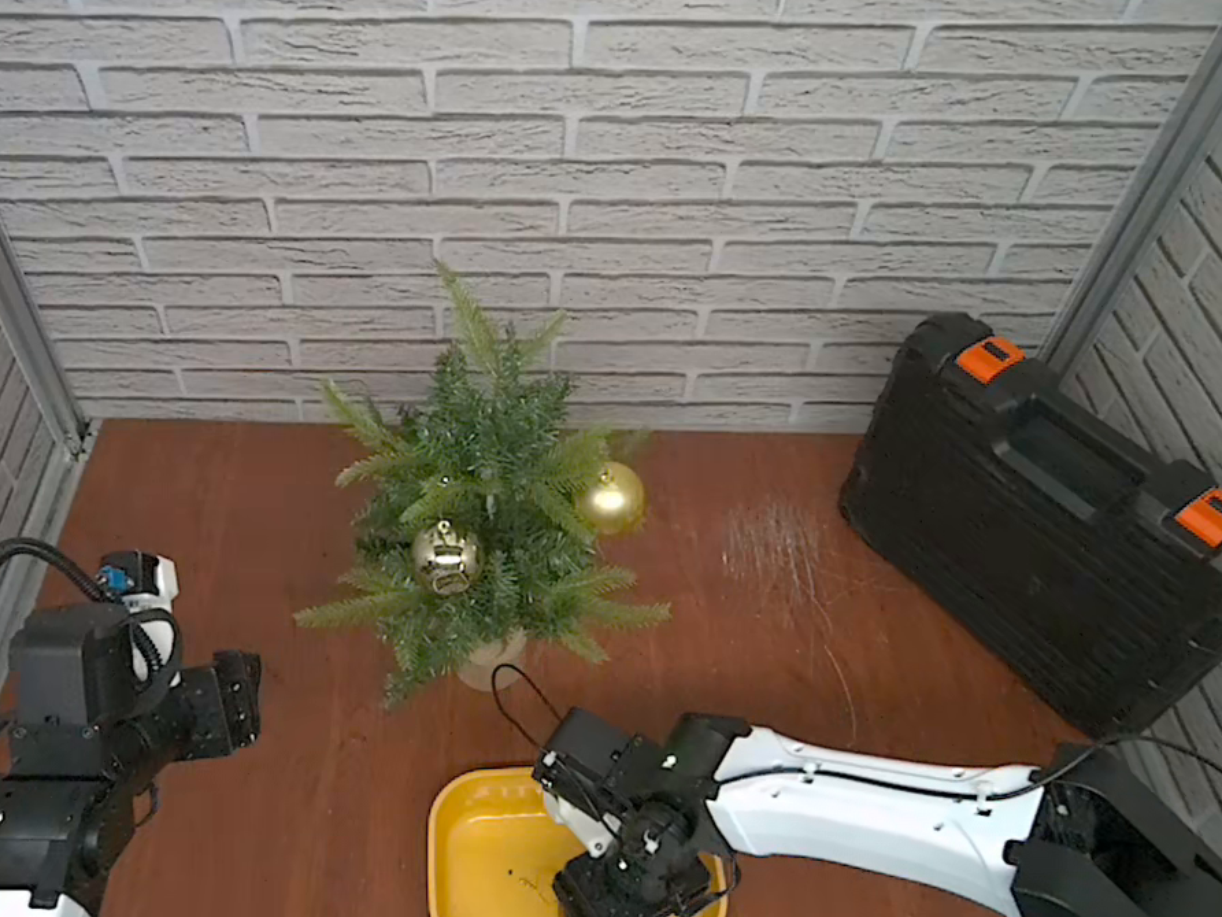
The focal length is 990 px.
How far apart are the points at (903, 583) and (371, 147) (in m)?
0.726
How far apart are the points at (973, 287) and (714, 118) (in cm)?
38.1
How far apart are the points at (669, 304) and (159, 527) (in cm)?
63.7
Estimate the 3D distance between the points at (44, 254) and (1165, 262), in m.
1.174
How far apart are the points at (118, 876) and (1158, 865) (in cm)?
78.9
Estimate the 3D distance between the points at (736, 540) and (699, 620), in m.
0.126
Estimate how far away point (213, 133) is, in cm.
97.2
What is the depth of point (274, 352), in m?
1.186
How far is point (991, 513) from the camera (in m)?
0.920
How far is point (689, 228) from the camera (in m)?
1.062
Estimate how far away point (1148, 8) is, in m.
0.878
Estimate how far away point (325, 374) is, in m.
1.210
